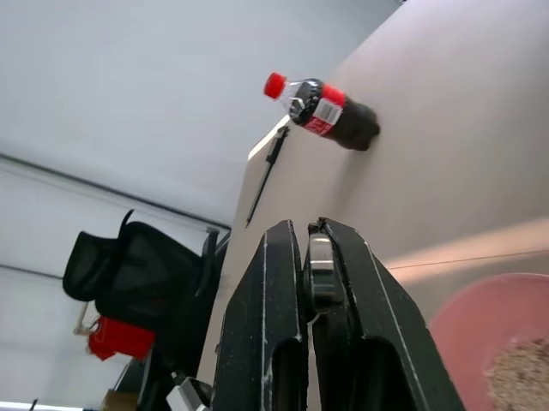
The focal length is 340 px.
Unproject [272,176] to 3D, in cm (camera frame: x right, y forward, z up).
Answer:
(0.4, 73.4, 6.4)

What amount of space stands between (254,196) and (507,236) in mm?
578

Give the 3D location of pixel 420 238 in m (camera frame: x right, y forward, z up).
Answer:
(0.142, 0.320, -0.030)

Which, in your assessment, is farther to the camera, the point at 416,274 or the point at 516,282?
the point at 416,274

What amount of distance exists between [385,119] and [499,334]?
29.1cm

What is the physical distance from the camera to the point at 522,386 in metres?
0.20

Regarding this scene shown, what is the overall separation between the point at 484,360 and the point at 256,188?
0.61 meters

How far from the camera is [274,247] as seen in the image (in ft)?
0.26

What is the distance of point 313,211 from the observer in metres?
0.52

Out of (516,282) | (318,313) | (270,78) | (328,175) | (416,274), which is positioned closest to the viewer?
(318,313)

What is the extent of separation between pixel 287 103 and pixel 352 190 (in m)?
0.14

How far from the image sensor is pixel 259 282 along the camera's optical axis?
0.225 feet

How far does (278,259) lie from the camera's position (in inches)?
2.91

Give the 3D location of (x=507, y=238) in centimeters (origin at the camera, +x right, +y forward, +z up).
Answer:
(17.3, 24.6, -2.3)

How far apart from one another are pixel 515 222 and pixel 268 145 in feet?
1.99

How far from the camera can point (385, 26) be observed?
20.17 inches

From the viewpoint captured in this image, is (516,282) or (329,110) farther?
(329,110)

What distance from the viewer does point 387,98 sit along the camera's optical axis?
445 mm

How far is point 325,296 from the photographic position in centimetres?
6.3

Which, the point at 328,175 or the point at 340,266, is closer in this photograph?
the point at 340,266

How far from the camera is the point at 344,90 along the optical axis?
21.80 inches

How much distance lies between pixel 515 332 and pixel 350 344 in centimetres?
20.9

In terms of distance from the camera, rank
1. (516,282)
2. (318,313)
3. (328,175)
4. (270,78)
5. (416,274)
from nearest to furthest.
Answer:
(318,313)
(516,282)
(416,274)
(270,78)
(328,175)
